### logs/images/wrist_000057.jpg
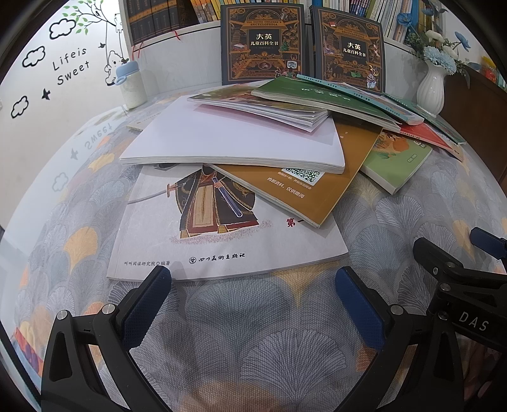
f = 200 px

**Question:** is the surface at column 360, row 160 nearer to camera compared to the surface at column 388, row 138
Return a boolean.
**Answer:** true

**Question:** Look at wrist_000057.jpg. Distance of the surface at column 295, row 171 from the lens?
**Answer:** 14 cm

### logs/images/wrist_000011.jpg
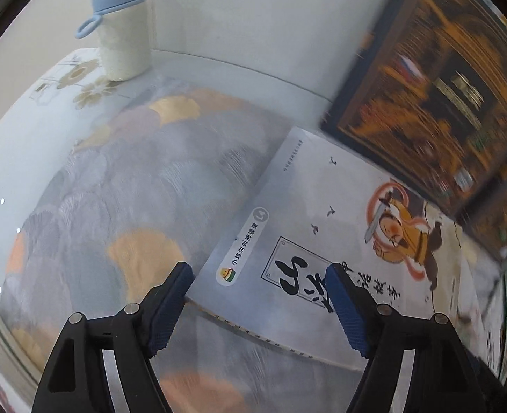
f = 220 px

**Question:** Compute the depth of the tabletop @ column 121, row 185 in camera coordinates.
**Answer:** 14 cm

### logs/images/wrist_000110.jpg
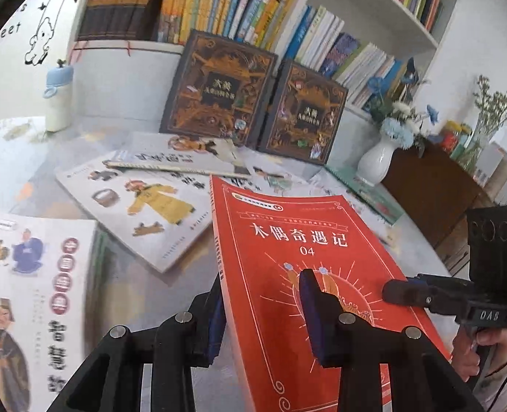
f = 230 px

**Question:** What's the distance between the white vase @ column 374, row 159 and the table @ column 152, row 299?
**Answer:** 66 cm

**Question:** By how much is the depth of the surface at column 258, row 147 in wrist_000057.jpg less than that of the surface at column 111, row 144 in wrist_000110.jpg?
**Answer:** 20 cm

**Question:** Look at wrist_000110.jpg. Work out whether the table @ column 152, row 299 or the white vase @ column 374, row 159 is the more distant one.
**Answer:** the white vase

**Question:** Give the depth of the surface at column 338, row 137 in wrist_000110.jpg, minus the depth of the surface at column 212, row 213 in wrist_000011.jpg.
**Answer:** 51 cm

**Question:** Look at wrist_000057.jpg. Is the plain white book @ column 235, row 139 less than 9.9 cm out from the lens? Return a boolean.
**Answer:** false

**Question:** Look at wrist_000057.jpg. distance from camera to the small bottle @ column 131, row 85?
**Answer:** 36 cm

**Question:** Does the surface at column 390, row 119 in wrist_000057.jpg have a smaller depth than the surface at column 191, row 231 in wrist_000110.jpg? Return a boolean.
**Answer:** true

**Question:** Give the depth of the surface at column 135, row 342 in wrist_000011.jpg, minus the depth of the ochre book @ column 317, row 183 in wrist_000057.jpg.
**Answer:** -7 cm

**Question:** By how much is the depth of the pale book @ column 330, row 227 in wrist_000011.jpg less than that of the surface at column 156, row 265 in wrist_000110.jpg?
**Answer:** 5 cm

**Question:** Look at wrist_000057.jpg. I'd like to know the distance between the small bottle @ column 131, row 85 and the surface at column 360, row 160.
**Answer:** 54 cm

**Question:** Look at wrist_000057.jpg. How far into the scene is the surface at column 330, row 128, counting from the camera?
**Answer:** 16 cm

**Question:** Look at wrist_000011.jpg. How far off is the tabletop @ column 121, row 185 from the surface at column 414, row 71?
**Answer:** 26 cm

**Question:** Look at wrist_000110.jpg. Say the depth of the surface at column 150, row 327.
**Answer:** 16 cm

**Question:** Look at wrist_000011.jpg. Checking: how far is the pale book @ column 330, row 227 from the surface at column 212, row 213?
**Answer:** 8 cm

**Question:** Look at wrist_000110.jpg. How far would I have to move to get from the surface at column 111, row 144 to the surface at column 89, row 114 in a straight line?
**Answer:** 19 cm

